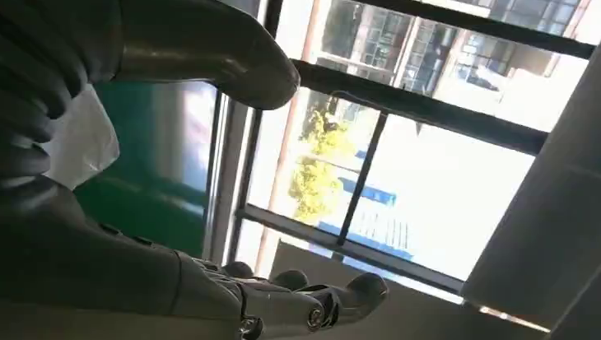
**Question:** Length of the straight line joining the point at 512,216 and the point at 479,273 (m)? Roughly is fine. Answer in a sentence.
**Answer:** In the real scene, the point at 512,216 and the point at 479,273 are separated by 0.3m, point to point.

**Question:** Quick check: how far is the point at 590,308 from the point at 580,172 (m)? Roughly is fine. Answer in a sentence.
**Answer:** The straight-line distance between the point at 590,308 and the point at 580,172 is 0.6m.

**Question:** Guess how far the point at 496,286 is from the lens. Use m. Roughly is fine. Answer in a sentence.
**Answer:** The point at 496,286 sits 1.7m from the camera.

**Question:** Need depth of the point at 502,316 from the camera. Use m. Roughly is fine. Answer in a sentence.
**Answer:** The depth of the point at 502,316 is 1.8m.

